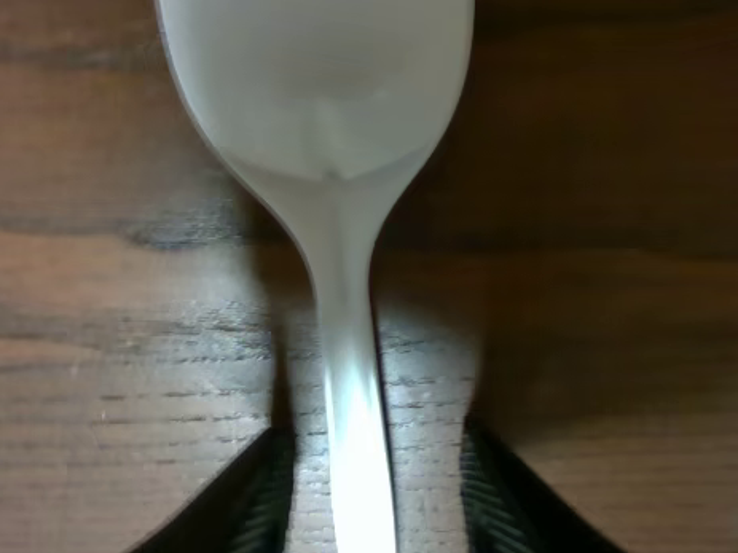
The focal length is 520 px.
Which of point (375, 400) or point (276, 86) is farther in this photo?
point (375, 400)

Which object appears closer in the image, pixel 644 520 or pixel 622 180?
pixel 622 180

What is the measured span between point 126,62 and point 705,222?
8.5 cm

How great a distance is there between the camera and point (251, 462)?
7.8 cm

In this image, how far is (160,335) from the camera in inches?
3.49

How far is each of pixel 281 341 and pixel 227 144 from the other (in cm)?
3.4

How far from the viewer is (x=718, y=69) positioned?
0.067 meters

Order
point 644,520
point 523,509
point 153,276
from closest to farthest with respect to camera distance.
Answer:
point 523,509
point 153,276
point 644,520

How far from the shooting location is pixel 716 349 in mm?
86

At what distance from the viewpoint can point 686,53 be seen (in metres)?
0.066

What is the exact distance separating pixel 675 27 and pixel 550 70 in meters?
0.016

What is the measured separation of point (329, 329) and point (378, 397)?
0.054ft

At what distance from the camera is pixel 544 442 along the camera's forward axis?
9.6 centimetres

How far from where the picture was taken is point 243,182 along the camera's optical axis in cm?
7.6

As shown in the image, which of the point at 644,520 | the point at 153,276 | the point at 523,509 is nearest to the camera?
the point at 523,509

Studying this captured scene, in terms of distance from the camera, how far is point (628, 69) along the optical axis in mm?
67

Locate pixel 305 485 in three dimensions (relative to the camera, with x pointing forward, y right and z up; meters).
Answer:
(0.103, -0.013, -0.042)

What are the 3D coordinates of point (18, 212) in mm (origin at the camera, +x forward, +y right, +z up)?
(79, -54, 10)

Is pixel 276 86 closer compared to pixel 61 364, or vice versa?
pixel 276 86

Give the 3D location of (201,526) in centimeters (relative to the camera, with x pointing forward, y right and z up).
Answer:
(6.0, -2.0, -2.9)

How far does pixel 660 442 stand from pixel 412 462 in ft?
0.151

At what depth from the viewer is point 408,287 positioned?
0.271 ft
